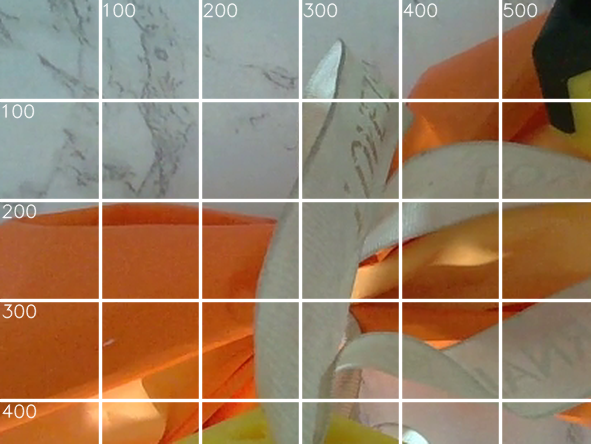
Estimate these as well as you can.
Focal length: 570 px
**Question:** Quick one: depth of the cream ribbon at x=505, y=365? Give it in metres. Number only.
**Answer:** 0.105

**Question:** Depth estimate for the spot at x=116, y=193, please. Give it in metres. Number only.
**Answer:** 0.188

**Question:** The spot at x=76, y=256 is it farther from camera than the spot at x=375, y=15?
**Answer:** nope

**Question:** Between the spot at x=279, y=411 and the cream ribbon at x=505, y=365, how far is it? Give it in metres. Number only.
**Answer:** 0.053

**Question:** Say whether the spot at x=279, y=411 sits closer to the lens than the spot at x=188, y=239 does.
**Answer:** yep

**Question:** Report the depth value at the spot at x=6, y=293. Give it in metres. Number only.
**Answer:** 0.113

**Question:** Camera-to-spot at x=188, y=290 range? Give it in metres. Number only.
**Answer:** 0.118

